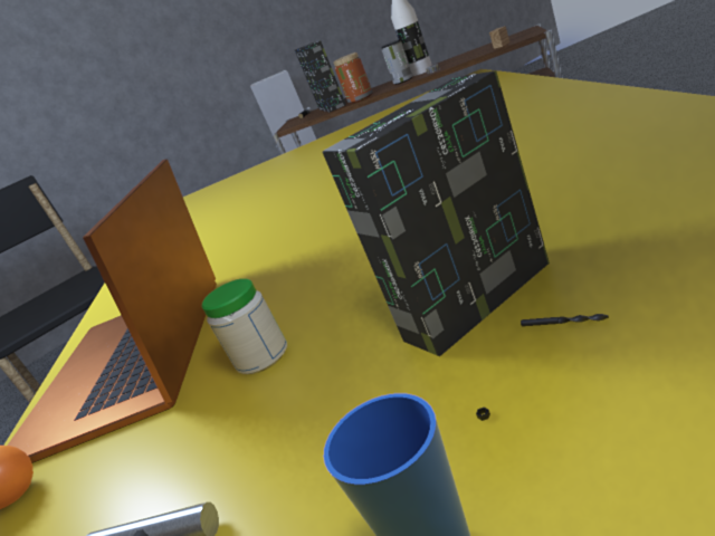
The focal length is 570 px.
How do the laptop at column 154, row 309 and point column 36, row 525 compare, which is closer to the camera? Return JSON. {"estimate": "point column 36, row 525"}
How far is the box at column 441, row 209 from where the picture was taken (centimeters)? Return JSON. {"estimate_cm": 52.2}
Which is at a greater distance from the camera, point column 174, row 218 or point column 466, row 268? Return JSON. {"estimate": "point column 174, row 218"}
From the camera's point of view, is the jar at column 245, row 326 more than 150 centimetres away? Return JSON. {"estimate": false}
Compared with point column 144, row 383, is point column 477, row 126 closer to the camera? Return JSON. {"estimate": true}
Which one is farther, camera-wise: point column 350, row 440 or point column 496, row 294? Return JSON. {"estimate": "point column 496, row 294"}
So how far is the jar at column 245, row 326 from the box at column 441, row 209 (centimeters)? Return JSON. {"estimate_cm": 25.5}
